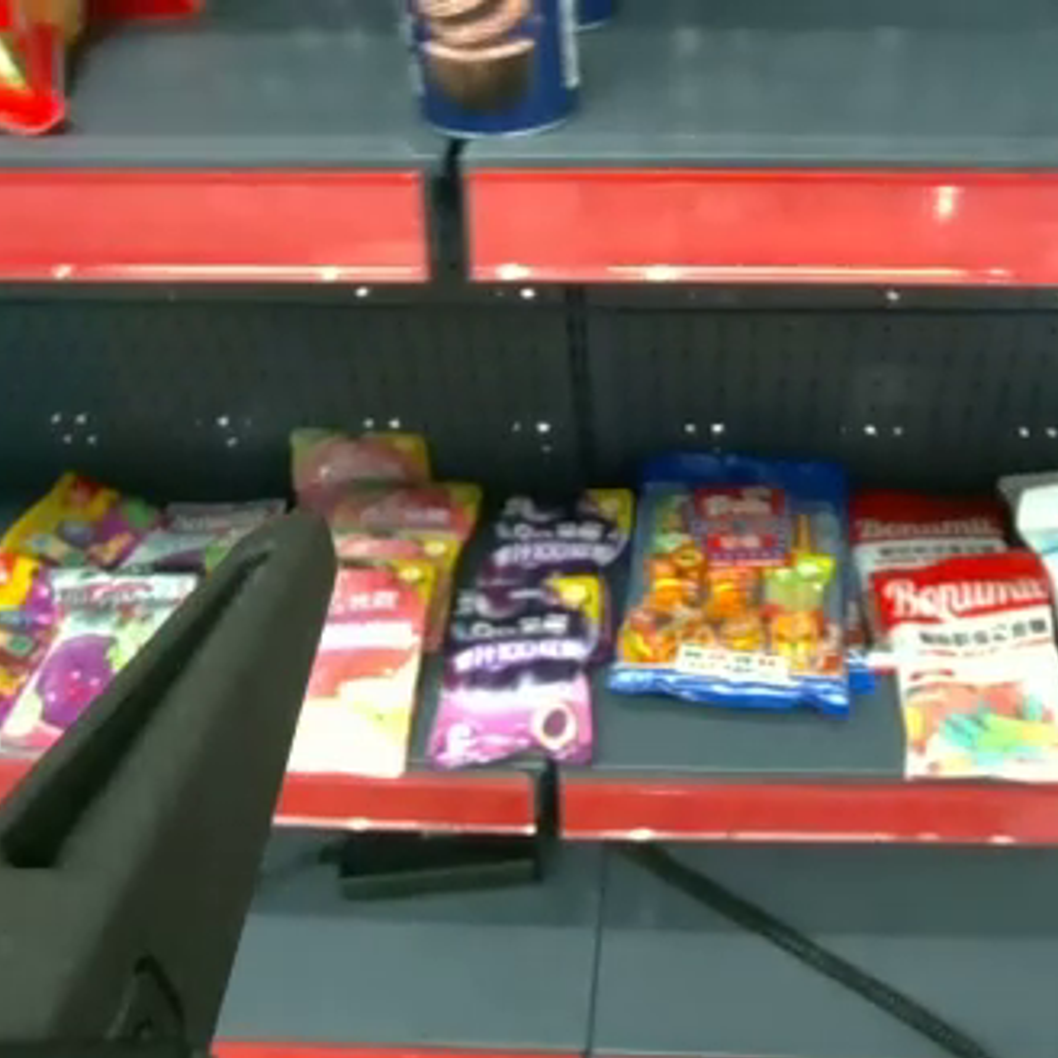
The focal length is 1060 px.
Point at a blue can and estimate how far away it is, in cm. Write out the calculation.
Position in the image: (516, 75)
Edges: (416, 69), (577, 69)
Apparent span = 577 - 416 = 161 px
Physical span ≈ 6.0 cm
Depth = focal length · physical span / apparent span = 1060 · 6.0 / 161 = 39.5 cm
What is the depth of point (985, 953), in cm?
99.2
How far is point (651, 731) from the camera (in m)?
0.693
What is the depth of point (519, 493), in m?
0.871
